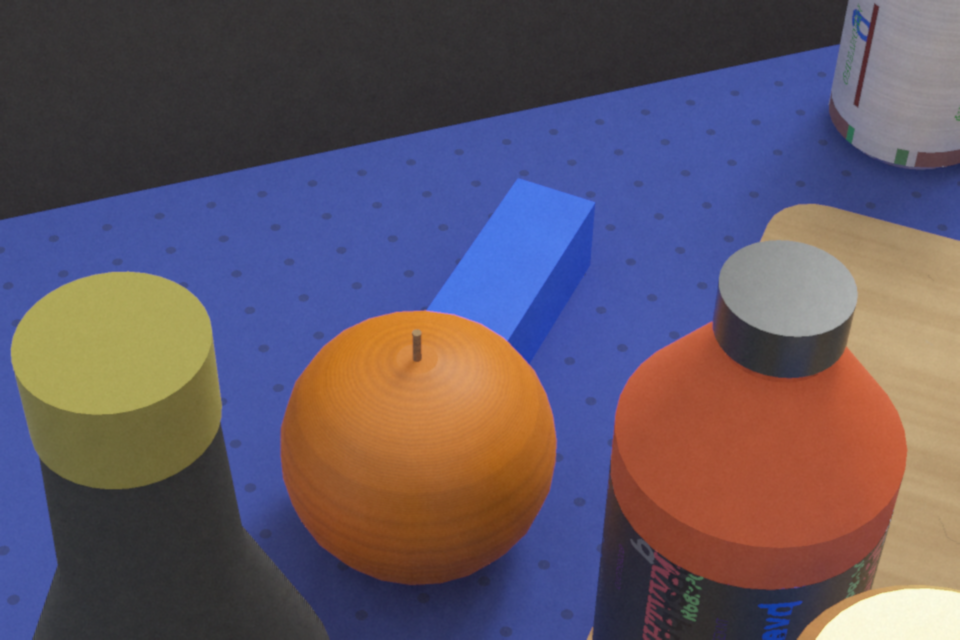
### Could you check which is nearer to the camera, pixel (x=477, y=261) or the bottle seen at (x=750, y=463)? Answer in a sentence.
Between pixel (x=477, y=261) and the bottle seen at (x=750, y=463), the one that comes first in depth is the bottle seen at (x=750, y=463).

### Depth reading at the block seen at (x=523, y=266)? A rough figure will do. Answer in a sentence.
The block seen at (x=523, y=266) lies at roughly 0.57m from the camera.

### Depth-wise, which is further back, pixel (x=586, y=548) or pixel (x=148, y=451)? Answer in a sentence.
Between pixel (x=586, y=548) and pixel (x=148, y=451), the greater distance from the camera belongs to pixel (x=586, y=548).

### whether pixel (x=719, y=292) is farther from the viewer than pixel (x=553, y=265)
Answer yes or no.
no

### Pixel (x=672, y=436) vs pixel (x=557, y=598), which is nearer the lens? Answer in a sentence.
Between pixel (x=672, y=436) and pixel (x=557, y=598), the one closer to the camera is pixel (x=672, y=436).

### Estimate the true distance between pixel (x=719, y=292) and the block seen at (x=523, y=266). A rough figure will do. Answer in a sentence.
The straight-line distance between pixel (x=719, y=292) and the block seen at (x=523, y=266) is 0.19m.

